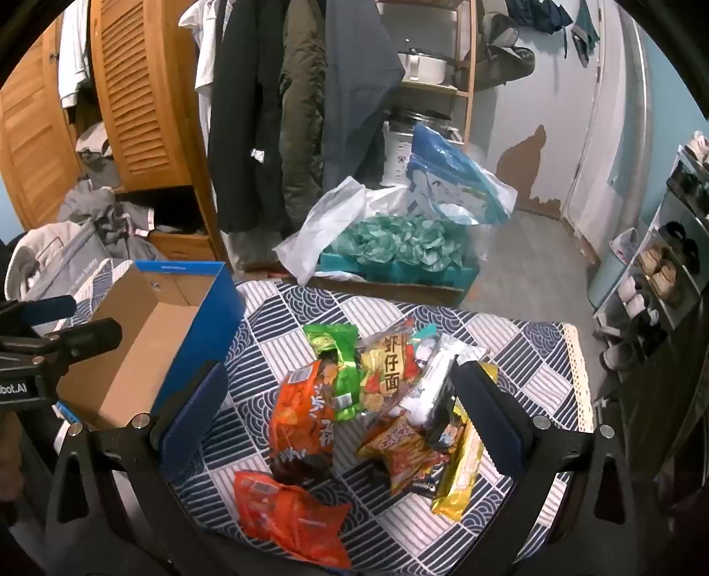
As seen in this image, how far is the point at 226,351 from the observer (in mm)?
390

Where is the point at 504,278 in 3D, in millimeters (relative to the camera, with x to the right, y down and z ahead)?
(688, -36, 1027)

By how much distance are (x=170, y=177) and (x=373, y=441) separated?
0.886m

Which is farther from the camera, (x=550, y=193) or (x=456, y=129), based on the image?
(x=550, y=193)

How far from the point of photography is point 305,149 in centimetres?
49.5

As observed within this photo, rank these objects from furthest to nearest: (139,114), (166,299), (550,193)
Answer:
(550,193)
(139,114)
(166,299)

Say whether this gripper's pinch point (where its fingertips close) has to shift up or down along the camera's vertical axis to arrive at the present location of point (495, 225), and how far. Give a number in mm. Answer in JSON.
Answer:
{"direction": "up", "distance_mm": 143}

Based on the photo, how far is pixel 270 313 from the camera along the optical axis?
17.06 inches

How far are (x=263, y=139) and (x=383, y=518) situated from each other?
73.1 cm

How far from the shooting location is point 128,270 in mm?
392

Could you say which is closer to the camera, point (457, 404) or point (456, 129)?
point (457, 404)

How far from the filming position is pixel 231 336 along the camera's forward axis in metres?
0.406

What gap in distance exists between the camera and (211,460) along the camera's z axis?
0.268 metres

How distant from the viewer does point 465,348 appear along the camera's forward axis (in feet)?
1.029

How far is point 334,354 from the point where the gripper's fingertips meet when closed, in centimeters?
20.0

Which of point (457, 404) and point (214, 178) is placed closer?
point (457, 404)

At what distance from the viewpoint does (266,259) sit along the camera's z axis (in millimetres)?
931

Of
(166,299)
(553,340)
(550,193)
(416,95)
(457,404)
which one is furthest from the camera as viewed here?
(550,193)

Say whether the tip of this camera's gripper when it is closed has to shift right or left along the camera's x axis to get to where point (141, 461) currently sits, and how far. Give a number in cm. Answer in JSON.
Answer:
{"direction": "left", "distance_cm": 5.5}

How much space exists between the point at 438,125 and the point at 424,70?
17.9cm

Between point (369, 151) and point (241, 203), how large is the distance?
343 mm

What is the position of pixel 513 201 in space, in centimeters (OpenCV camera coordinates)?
(26.3, -13.2, 34.9)

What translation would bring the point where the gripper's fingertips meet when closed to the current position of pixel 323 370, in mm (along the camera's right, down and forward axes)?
(-24, 59, 173)

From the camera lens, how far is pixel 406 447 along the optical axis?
9.56 inches

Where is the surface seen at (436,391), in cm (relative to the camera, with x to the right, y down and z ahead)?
(11.0, 12.3, 29.3)

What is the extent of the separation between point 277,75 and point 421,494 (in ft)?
2.530
